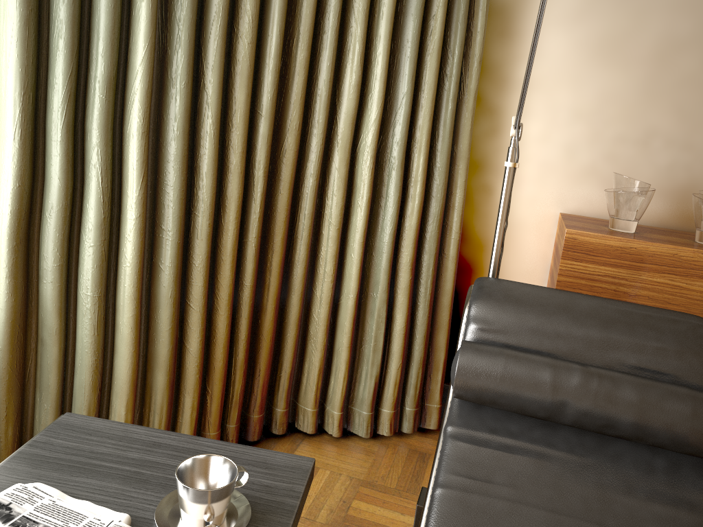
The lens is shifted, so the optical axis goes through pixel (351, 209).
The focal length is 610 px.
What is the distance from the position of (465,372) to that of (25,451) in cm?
86

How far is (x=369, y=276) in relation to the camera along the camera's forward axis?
85.6 inches

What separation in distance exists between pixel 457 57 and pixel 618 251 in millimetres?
841

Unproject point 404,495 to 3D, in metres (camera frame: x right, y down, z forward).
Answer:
(0.17, 0.92, 1.94)

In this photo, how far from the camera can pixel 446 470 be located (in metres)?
1.27

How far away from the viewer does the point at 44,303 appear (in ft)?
5.41

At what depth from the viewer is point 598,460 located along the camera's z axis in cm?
127

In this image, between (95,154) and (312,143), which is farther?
(312,143)

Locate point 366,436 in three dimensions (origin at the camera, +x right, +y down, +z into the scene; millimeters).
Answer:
(54, 828, 2210)

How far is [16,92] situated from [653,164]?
2095 mm

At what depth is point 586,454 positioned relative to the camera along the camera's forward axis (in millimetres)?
1285

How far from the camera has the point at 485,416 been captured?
1363 mm

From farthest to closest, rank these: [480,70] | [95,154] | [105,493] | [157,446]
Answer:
[480,70] → [95,154] → [157,446] → [105,493]

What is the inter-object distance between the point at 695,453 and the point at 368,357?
117cm

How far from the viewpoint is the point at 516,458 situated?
128cm

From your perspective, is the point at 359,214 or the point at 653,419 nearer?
the point at 653,419

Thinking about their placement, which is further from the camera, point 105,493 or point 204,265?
point 204,265

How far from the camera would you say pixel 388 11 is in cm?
197

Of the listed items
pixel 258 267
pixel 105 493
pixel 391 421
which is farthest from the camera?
pixel 391 421

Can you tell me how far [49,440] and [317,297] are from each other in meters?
1.10

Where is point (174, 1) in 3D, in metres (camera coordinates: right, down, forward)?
(-0.48, -0.56, 1.64)

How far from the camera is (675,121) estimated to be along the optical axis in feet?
7.28

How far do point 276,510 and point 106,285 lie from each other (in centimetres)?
93
